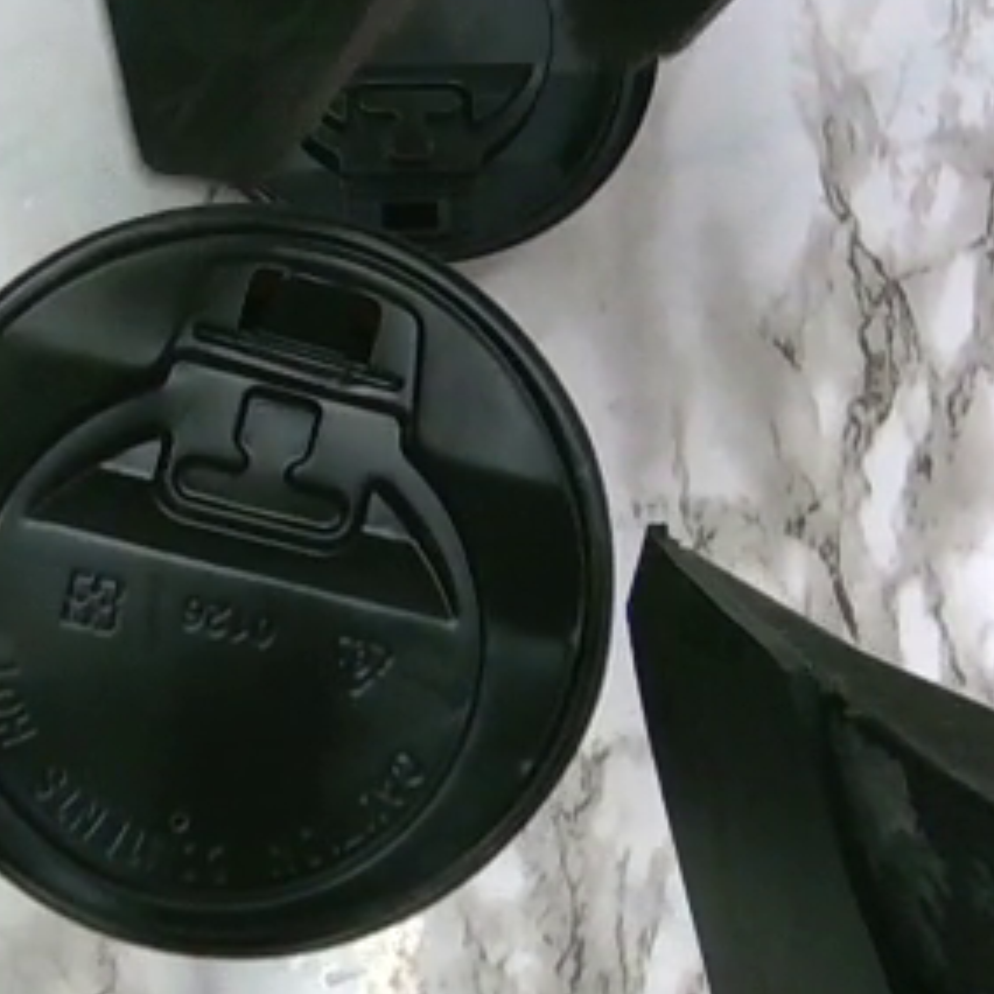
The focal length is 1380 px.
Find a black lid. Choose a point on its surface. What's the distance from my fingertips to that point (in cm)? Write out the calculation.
Where the fingertips would meet: at (236, 588), depth ~ 14.9 cm
Black lid: at (239, 530), depth ~ 15.6 cm
Ahead = object depth - fingertip depth = 15.6 - 14.9 = 0.7 cm
Right of the fingertips ~ 0.0 cm
Down from the fingertips ~ -0.6 cm
Straight-line distance = sqrt(ahead**2 + right**2 + down**2) = sqrt(0.7**2 + 0.0**2 + (-0.6)**2) = 0.9 cm
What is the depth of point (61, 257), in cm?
15.7
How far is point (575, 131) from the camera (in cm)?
27.0
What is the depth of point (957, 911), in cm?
7.8
